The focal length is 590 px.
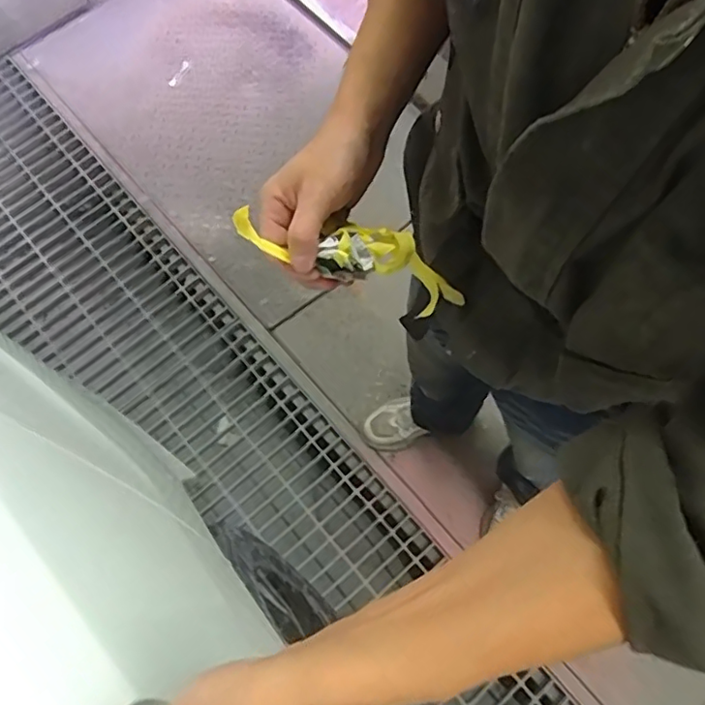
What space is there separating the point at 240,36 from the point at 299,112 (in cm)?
31.7

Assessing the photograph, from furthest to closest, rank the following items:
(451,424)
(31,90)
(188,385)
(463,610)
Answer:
(31,90)
(188,385)
(451,424)
(463,610)

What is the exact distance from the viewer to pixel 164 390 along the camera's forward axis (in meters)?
1.405

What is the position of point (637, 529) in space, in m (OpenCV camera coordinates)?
(0.120, 0.074, 0.248)

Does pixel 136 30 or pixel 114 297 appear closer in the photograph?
pixel 114 297

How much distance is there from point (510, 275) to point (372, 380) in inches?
41.45

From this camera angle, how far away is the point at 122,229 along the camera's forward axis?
1.510 meters

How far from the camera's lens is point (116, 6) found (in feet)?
5.597

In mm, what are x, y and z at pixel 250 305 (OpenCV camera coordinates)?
(-256, -118, 1481)

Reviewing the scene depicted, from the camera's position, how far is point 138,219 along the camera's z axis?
1512mm

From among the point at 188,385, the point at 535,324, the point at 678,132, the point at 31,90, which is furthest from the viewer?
the point at 31,90

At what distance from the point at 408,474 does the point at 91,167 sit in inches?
45.06

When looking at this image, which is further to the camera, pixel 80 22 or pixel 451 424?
pixel 80 22

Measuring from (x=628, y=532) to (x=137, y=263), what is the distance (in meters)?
1.431

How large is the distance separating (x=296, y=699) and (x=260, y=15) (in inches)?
74.43

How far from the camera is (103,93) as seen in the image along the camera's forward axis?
63.19 inches

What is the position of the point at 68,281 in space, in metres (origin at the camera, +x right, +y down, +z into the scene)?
(-0.706, -0.177, 1.469)

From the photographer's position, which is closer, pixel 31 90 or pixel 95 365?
pixel 95 365

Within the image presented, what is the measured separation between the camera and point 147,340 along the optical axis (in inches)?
56.56

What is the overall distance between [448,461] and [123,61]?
138.5 centimetres

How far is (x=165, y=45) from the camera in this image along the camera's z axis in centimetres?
165.2

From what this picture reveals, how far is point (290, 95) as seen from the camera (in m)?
1.664

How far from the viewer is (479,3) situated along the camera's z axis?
30.3 cm
